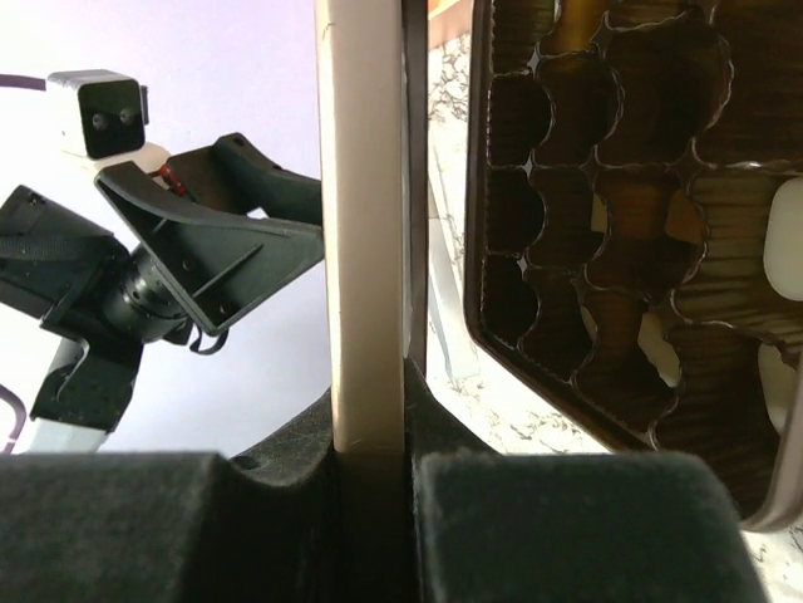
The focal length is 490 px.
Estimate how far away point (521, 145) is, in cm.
23.8
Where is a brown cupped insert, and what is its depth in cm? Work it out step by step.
Location: (579, 82)
Edge pixels: (574, 165), (578, 54)
Size in the image = √((578 - 574)² + (165 - 54)²) = 111 px
Physical size ≈ 4.3 cm
Depth = focal length × physical size / size in the image = 490 × 4.3 / 111 = 19.0 cm
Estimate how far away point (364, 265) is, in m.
0.071
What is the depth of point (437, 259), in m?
0.484
